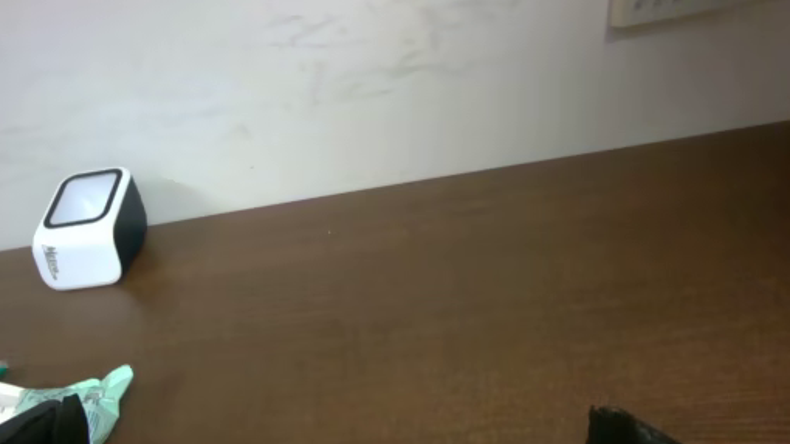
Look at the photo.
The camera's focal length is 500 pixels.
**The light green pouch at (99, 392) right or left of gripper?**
Left

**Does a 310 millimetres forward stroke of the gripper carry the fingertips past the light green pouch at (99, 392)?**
Yes

